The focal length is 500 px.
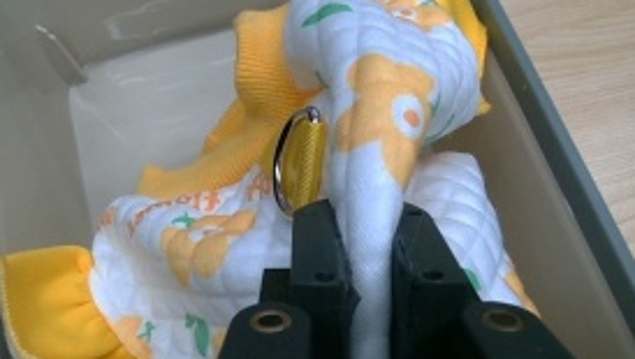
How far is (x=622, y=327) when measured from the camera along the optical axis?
0.514ft

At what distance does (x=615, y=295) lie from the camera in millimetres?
157

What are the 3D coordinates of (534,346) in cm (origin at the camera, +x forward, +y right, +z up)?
(6.4, 2.8, -2.2)

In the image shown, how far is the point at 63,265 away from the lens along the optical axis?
0.17 meters

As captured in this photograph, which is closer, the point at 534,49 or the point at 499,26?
the point at 499,26

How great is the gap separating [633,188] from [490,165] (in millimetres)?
105

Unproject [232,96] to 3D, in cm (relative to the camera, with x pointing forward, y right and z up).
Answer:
(27.1, -4.5, 4.4)

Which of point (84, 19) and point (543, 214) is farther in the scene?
point (84, 19)

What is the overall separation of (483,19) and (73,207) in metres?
0.19

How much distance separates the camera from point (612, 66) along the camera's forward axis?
287 millimetres

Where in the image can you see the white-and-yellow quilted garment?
(371, 84)

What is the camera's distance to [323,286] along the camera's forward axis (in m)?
0.08

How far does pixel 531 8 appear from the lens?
11.79 inches

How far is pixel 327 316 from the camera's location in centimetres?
7.6

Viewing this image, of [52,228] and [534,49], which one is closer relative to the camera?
[52,228]

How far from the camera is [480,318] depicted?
71mm

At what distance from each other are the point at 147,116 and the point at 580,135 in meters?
0.23

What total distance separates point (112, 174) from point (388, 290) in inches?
7.95
